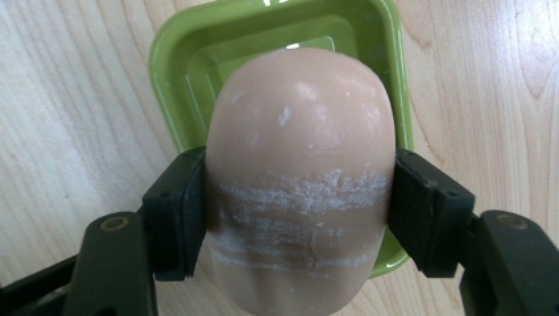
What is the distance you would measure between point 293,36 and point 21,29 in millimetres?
114

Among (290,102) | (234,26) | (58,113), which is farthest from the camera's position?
(58,113)

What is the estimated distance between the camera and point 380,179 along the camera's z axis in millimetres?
78

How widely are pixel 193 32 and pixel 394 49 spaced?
7.4 centimetres

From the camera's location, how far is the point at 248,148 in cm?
7.0

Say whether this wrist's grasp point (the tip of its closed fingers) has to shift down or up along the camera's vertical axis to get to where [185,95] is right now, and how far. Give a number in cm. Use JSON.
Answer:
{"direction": "up", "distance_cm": 3.1}

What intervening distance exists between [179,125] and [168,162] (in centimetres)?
4.6

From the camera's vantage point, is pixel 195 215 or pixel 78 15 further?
pixel 78 15

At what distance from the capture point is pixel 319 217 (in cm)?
7.2

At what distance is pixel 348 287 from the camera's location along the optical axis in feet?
0.27

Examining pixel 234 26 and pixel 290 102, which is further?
pixel 234 26

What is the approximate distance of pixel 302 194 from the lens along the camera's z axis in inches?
2.75

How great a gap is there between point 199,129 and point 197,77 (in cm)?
2.2

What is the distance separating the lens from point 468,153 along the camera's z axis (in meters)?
0.17

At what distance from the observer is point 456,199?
68 mm

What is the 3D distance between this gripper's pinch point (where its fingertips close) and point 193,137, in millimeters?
45

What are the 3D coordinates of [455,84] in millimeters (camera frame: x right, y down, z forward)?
(97, -40, 157)

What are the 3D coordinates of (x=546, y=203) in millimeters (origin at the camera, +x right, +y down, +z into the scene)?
(178, 30, 189)

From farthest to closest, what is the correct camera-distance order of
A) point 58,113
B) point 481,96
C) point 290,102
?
point 481,96
point 58,113
point 290,102

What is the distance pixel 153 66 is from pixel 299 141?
61 mm

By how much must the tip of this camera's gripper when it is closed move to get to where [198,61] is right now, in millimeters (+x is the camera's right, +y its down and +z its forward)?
(-42, -47, 6)

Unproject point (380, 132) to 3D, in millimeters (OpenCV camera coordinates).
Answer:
(27, -7, 75)

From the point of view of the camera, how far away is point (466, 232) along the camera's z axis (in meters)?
0.07

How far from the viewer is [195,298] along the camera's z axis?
0.549ft

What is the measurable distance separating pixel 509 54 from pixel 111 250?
0.666 feet

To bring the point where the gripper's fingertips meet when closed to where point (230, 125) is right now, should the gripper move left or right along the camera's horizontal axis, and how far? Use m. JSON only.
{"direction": "left", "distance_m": 0.021}

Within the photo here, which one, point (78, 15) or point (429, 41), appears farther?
point (429, 41)
